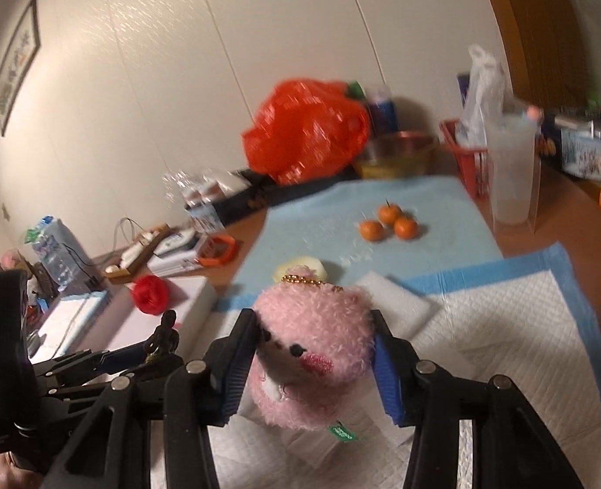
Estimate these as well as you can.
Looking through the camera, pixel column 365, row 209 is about 19 inches away.
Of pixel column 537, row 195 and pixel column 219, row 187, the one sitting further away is pixel column 219, row 187.
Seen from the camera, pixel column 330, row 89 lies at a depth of 19 inches.
